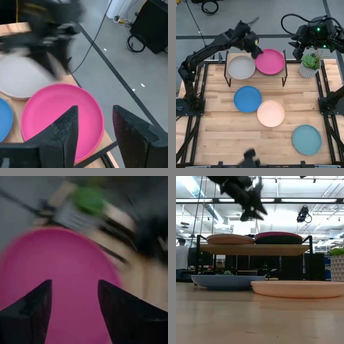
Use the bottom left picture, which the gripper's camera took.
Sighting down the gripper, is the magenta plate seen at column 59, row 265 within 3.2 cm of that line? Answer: no
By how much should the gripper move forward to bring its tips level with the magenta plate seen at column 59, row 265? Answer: Approximately 5.7 in.
